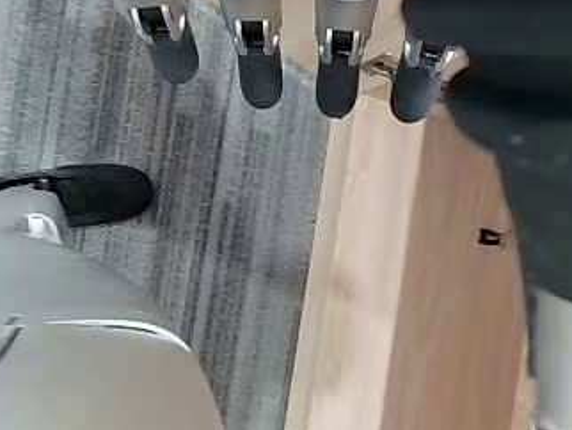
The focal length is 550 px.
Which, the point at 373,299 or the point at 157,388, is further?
the point at 373,299

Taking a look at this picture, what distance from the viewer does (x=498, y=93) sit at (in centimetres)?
6.6

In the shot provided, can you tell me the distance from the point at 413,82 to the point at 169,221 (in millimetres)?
524

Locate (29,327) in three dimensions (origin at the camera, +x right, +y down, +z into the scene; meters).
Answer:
(-0.073, 0.032, 0.160)

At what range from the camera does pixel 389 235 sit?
70.1cm

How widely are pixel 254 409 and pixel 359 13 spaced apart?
638 millimetres

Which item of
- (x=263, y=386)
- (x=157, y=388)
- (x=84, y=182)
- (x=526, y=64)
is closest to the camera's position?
(x=526, y=64)

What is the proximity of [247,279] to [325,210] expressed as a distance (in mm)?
133

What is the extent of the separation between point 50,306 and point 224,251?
0.510 metres

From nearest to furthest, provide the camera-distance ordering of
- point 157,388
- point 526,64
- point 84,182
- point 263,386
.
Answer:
point 526,64 < point 157,388 < point 84,182 < point 263,386

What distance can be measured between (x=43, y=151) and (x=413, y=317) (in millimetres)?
481

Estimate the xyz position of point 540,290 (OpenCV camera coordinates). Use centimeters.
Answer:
(3.5, 1.1, 7.6)

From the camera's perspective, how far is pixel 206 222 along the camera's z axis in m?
0.677

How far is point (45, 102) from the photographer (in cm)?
60.1

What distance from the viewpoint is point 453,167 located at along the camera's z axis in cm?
74.3

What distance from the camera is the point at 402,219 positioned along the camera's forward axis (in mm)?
709

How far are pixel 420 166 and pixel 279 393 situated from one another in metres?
0.348

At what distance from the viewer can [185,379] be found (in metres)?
0.151

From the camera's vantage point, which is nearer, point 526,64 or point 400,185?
point 526,64

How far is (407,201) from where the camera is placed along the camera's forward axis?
2.338ft

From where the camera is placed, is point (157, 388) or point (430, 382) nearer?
point (157, 388)

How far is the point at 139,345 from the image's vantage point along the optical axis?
0.155 m

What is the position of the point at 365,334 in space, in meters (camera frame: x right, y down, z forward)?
(0.100, 0.151, 0.687)
